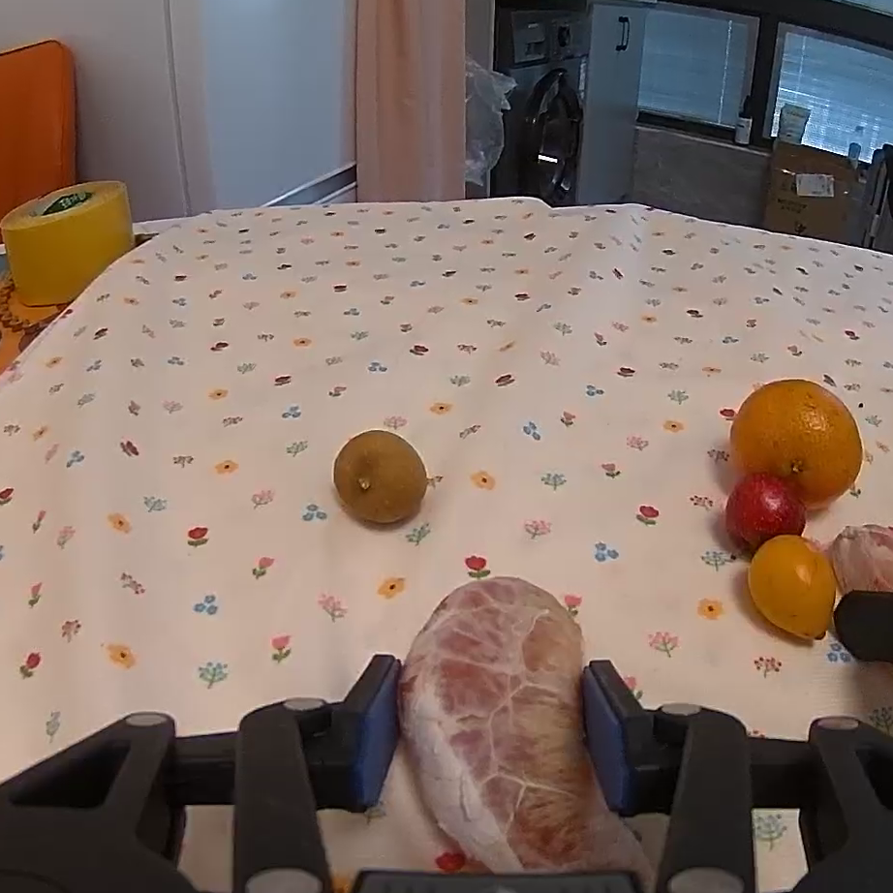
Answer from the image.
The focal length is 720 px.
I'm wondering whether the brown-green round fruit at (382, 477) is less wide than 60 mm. Yes.
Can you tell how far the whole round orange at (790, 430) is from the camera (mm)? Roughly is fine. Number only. 204
